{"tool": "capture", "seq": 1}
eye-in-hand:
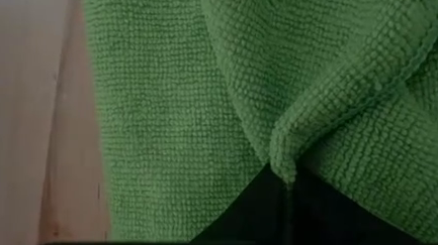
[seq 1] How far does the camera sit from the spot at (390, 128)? The camera is 87 millimeters from the spot at (390, 128).
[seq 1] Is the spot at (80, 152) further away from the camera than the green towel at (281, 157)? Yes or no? Yes
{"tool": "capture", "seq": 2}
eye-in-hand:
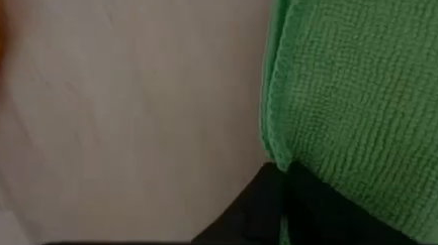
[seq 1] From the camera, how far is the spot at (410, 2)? Somewhere near 81 millimeters.
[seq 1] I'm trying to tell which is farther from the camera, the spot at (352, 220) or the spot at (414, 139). I'd go with the spot at (414, 139).
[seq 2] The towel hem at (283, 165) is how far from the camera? Close to 97 millimeters.
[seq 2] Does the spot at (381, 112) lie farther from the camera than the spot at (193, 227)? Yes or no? No
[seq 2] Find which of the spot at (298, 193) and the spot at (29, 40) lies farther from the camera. The spot at (29, 40), it's more distant.
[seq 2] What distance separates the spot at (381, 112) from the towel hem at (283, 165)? Around 32 millimeters.
